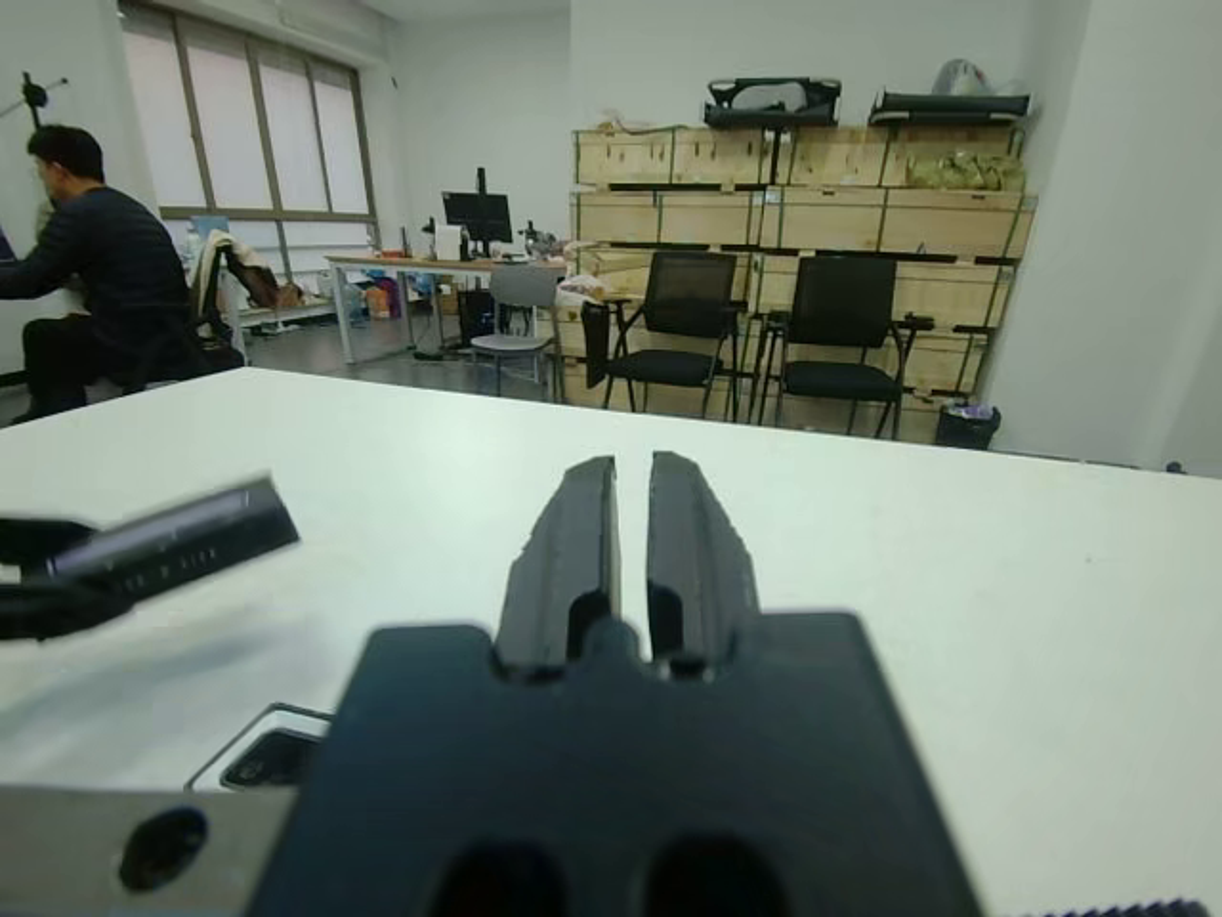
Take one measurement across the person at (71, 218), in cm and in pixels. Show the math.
True span ≈ 82.5 cm
Edge pixels: (48, 125), (114, 384)
Apparent span = √((114 - 48)² + (384 - 125)²) = 267 px
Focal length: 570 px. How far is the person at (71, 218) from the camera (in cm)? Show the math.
Depth = focal length · true span / apparent span = 570 · 82.5 / 267 = 176.1 cm
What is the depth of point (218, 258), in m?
2.301
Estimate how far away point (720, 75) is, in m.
3.071
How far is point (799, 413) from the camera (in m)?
2.866
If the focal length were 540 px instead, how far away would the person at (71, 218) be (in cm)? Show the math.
Depth = focal length · true span / apparent span = 540 · 82.5 / 267 = 166.9 cm
